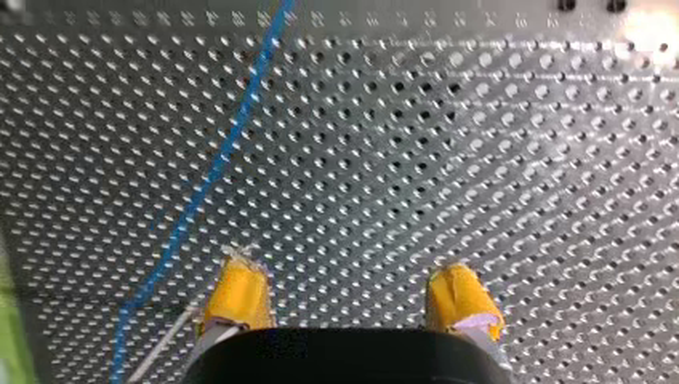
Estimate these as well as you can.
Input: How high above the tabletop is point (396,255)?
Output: It's 0.0 inches up.
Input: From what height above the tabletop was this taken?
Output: The camera is at 14.3 inches.
